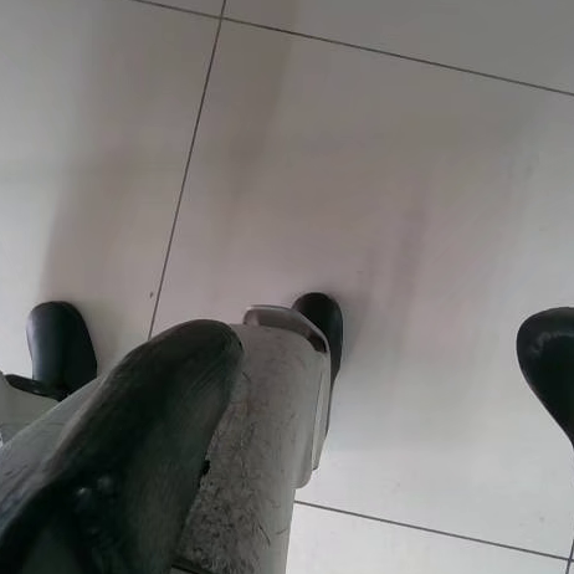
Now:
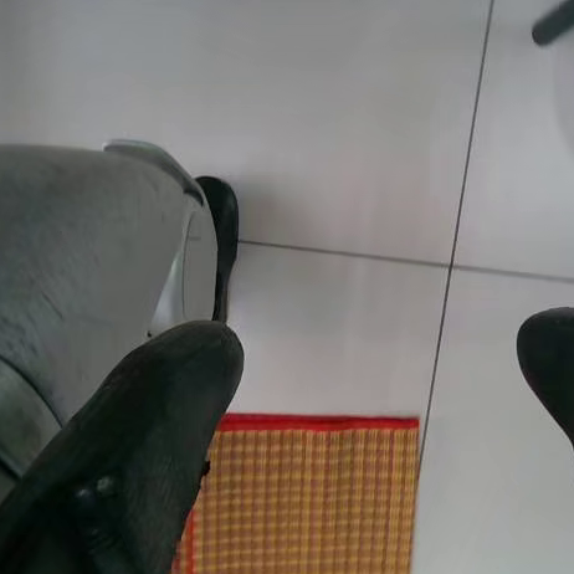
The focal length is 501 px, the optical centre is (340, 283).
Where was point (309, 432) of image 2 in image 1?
out of view
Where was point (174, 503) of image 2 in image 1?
on the gripper
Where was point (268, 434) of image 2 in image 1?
out of view
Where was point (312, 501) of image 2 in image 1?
out of view
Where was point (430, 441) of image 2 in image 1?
out of view
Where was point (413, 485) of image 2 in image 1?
out of view
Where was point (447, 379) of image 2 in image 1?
out of view
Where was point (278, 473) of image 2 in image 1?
out of view
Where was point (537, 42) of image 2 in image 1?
out of view
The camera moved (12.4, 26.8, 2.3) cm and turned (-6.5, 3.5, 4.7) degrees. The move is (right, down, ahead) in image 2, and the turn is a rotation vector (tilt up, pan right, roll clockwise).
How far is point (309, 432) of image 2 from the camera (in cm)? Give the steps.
In image 1: out of view, so can't triangulate
Depth by eye ≈ 62.9 cm
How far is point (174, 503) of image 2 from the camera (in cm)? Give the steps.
In image 1: it moves with the camera, so can't triangulate
Depth by eye ≈ 6.8 cm
